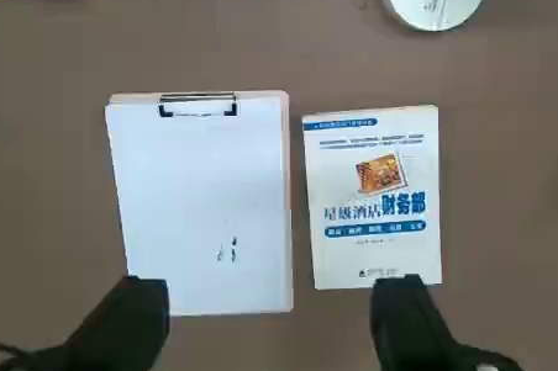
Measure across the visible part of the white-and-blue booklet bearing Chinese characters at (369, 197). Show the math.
Actual span ~ 17.1 cm
Endpoints: (308, 201), (440, 194)
Span in the image = sqrt((440 - 308)**2 + (201 - 194)**2) = 132 px
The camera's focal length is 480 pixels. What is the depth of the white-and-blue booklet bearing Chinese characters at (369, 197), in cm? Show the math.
Distance = focal length * actual span / span in the image = 480 * 17.1 / 132 = 62.2 cm
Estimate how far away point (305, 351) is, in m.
0.68
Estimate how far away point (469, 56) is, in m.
0.60
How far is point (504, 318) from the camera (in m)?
0.68
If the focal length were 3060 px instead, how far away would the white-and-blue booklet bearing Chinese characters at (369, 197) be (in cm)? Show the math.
Distance = focal length * actual span / span in the image = 3060 * 17.1 / 132 = 396.4 cm
